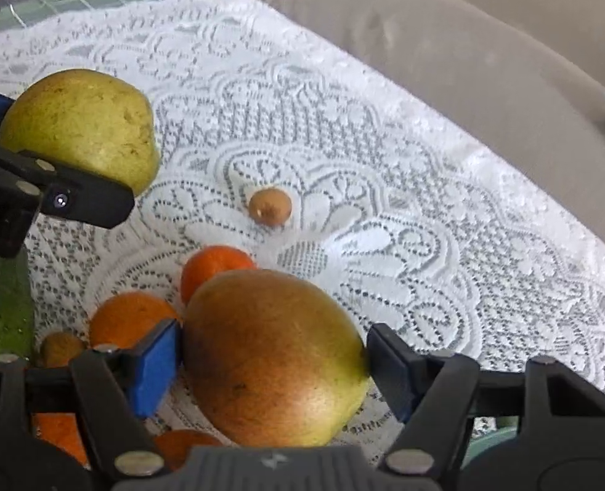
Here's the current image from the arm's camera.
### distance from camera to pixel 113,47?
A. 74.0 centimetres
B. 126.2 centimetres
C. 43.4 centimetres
C.

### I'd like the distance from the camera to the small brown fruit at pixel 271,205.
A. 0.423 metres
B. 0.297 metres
B.

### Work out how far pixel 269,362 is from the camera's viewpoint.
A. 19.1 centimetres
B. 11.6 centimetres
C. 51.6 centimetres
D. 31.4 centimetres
B.

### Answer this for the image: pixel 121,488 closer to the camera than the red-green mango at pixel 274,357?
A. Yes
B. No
A.

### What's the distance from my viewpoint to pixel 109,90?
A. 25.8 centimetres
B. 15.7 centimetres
B.

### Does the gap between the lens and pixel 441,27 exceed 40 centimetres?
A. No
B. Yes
B.

